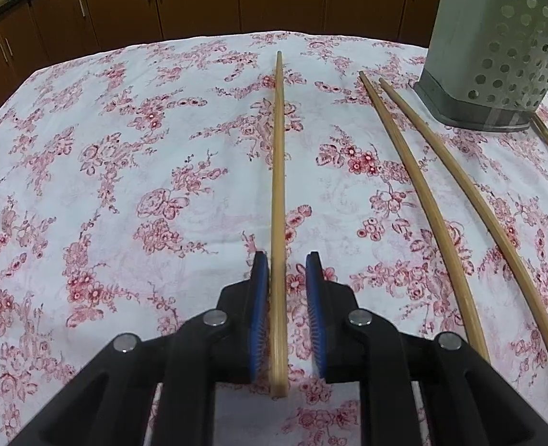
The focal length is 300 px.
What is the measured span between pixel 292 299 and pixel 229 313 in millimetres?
47

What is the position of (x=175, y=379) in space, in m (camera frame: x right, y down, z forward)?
(-0.023, 0.037, 0.059)

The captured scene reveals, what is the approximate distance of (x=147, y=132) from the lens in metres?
0.187

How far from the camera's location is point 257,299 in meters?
0.092

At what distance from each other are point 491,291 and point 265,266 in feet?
0.387

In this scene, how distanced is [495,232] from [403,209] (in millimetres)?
61

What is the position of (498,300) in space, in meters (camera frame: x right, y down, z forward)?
(0.116, 0.045, 0.117)

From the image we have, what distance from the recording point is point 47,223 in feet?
0.474

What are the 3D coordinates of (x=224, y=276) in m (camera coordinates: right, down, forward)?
(-0.023, 0.024, 0.132)

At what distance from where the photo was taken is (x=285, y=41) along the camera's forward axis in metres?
0.263

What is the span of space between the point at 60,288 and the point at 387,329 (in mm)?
152

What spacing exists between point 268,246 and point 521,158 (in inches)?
8.48

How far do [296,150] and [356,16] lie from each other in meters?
1.293

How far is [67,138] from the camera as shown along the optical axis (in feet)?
0.615

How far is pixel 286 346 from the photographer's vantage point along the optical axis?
0.365ft

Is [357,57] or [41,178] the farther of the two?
[357,57]

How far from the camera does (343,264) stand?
134 millimetres

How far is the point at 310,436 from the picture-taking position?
0.093m

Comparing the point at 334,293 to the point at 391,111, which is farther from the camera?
the point at 391,111

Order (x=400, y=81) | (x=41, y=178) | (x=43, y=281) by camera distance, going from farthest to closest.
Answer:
(x=400, y=81), (x=41, y=178), (x=43, y=281)

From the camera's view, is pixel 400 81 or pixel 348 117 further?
pixel 400 81

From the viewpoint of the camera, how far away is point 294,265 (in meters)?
0.134

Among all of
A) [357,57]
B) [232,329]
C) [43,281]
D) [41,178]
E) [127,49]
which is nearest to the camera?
[232,329]
